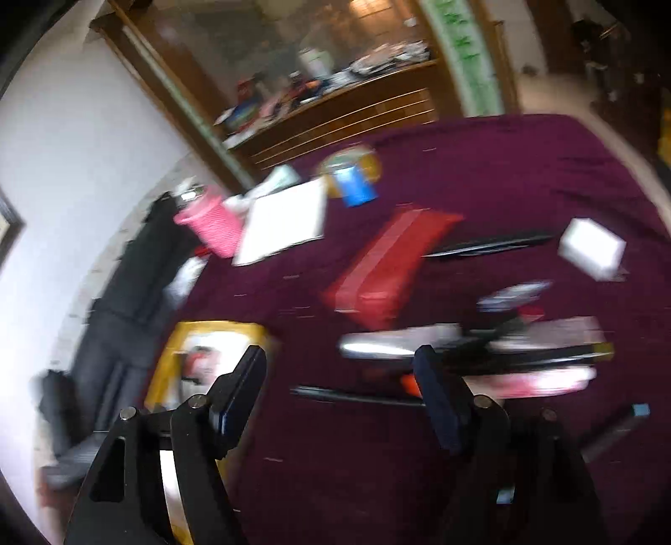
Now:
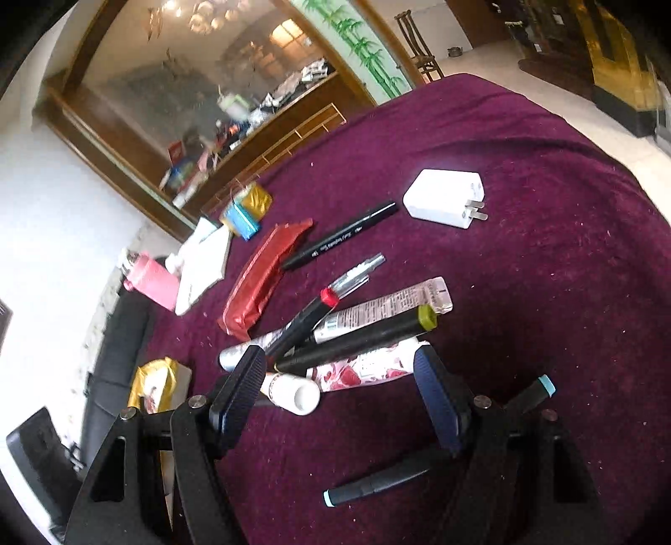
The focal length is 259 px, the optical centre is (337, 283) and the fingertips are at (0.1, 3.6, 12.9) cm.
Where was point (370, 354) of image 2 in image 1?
[545, 372]
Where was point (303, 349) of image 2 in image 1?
[479, 355]
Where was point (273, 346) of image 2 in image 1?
[447, 347]
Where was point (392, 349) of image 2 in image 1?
[564, 370]
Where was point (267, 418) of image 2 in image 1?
[425, 420]
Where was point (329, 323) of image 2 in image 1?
[512, 337]
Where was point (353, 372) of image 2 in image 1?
[530, 384]
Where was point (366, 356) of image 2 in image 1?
[541, 373]
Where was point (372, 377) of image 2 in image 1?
[544, 391]
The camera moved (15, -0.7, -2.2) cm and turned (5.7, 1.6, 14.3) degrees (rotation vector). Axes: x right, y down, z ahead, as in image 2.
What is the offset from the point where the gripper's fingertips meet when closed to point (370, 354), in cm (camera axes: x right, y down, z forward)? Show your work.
In image 1: (545, 372)
Lens distortion: too large to triangulate
Depth by eye ≈ 15.9 cm
Right of the camera ≈ 2.1 cm
Down from the camera ≈ 4.5 cm
Offset = (right, down, depth) - fingertips = (2.1, 4.5, 15.9) - (0.1, 3.6, 12.9) = (2.0, 0.9, 3.0) cm
If I closed now, would that point be between the fingertips? no
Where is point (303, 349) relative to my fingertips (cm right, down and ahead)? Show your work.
In image 1: (479, 355)
Lens distortion: too large to triangulate
Depth by eye ≈ 19.2 cm
Right of the camera = (x - centre x) · depth / focal length = (303 - 337) · 19.2 / 259 = -2.5 cm
Down from the camera = (y - centre y) · depth / focal length = (349 - 283) · 19.2 / 259 = 4.9 cm
Offset = (right, down, depth) - fingertips = (-2.5, 4.9, 19.2) - (0.1, 3.6, 12.9) = (-2.6, 1.3, 6.3) cm
If I closed now, would that point be between the fingertips? no
